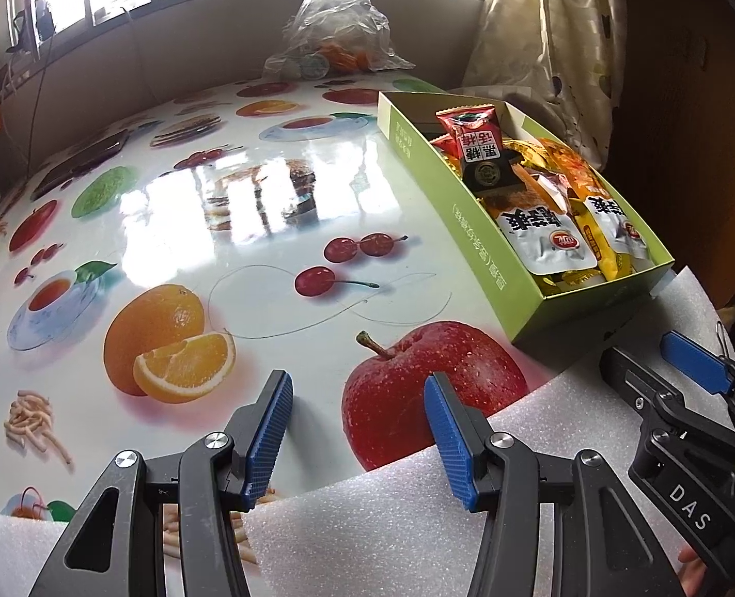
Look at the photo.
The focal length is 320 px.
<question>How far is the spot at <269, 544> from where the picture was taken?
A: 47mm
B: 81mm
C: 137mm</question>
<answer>B</answer>
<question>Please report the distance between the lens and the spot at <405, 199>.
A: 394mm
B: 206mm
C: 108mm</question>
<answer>B</answer>
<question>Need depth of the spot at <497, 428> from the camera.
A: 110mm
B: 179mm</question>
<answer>A</answer>
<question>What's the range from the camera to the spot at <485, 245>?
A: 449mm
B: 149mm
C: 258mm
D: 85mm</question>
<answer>B</answer>
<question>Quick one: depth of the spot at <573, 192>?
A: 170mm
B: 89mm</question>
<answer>A</answer>
